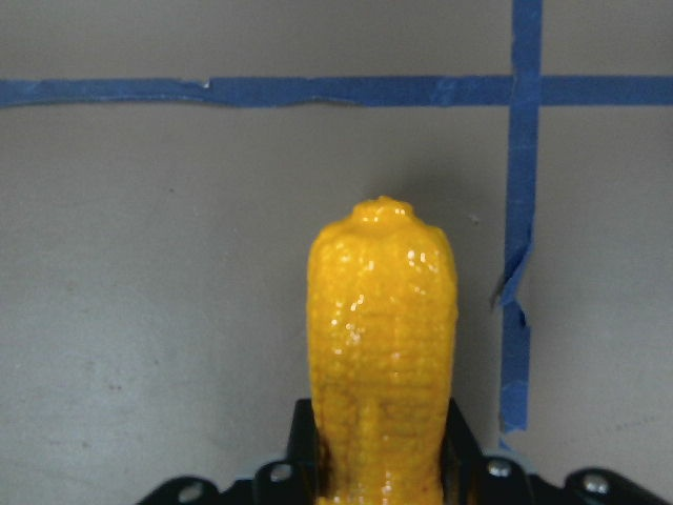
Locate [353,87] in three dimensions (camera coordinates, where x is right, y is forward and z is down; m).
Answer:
(0.004, 0.160, -0.053)

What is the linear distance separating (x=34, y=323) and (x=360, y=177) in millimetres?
125

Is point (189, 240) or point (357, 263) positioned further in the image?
point (189, 240)

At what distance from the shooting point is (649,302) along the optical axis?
168 mm

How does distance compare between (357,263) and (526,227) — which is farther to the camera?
(526,227)

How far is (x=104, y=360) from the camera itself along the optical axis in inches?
6.76

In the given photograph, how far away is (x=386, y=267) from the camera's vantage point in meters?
0.13

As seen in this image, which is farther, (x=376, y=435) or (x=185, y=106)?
(x=185, y=106)

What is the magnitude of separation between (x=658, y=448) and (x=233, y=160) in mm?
182

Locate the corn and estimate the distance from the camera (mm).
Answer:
[381, 337], 128 mm

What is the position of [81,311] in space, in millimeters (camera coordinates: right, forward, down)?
(-91, 170, 22)

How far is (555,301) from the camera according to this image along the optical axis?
168mm

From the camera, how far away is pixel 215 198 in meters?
0.17

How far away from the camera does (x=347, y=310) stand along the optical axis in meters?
0.13

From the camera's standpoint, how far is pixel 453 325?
138 mm

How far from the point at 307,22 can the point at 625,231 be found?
0.418 ft

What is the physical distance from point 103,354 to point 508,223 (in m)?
0.15

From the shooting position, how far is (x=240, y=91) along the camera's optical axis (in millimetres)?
160
